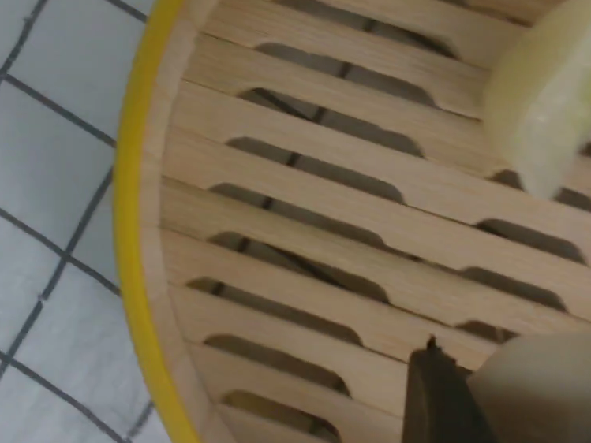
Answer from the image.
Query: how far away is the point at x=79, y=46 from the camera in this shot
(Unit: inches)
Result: Roughly 9.2 in
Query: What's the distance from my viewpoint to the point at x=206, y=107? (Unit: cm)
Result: Roughly 20.3 cm
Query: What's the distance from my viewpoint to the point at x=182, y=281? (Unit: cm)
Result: Roughly 20.3 cm
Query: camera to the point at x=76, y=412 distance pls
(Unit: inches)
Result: Roughly 9.0 in
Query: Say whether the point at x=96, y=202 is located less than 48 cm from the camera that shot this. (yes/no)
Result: Yes
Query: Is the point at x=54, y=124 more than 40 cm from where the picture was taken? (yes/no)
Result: No
